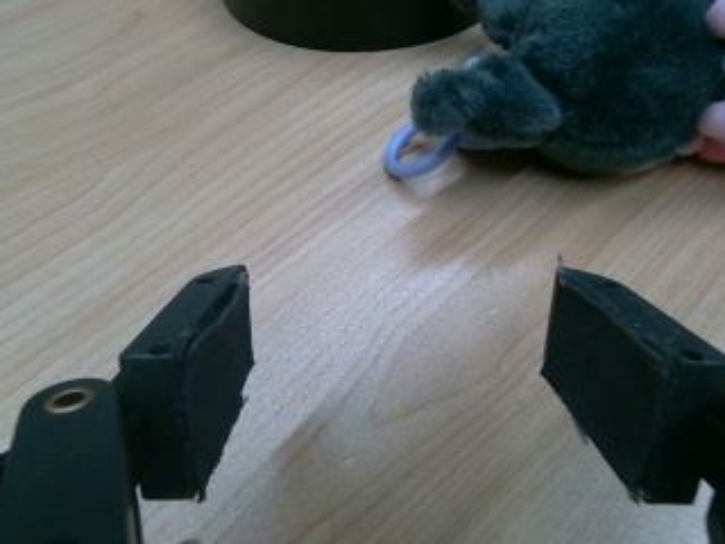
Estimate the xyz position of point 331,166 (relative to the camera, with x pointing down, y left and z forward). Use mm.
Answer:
(-36, 11, 170)

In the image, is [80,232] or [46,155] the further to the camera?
[46,155]

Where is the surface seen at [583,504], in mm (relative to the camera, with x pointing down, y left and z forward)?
(50, -48, 107)

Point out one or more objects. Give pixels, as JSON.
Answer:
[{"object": "pale blue ring", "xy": [415, 155]}]

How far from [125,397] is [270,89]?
15.7 centimetres

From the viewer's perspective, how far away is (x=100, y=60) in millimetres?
214

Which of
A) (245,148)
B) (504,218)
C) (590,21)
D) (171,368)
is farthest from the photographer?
(245,148)

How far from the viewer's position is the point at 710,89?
133mm

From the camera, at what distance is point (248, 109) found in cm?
19.0

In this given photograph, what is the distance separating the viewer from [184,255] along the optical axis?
151mm

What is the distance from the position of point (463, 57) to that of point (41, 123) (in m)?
0.17

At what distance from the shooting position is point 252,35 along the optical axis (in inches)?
8.63

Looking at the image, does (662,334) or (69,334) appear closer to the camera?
(662,334)

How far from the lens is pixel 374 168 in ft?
0.55

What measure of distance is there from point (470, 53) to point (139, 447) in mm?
193

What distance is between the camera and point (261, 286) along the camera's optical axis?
0.14 meters

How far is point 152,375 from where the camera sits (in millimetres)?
67

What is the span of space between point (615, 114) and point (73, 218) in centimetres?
16.9
